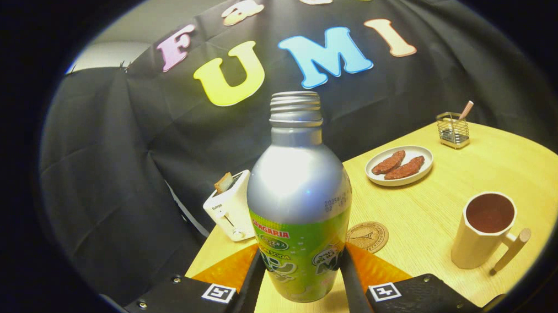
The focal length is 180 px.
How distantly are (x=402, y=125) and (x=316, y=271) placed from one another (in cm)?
84.5

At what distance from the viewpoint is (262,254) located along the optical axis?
10.7 centimetres

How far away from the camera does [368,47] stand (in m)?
0.609

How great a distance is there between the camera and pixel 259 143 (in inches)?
29.51

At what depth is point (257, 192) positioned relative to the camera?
0.090 m

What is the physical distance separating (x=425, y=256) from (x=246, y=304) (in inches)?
10.90

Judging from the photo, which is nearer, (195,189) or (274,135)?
(274,135)

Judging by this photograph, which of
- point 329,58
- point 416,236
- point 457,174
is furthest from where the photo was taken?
point 329,58

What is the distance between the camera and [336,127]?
28.04 inches

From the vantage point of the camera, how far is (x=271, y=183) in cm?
8.6

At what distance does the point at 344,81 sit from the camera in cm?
66.6

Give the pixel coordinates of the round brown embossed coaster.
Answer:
(366, 236)

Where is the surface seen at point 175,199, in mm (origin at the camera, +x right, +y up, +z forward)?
(-572, -248, 837)

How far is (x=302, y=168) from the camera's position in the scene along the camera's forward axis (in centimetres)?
8.4

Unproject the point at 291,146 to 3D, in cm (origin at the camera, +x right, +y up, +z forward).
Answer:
(0.6, 0.6, 9.0)

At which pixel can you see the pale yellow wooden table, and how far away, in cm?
(429, 210), 24.2 cm

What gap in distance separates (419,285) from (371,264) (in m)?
0.042

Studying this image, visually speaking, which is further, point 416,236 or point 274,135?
point 416,236

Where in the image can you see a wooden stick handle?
(513, 250)

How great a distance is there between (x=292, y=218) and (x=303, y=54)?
786mm
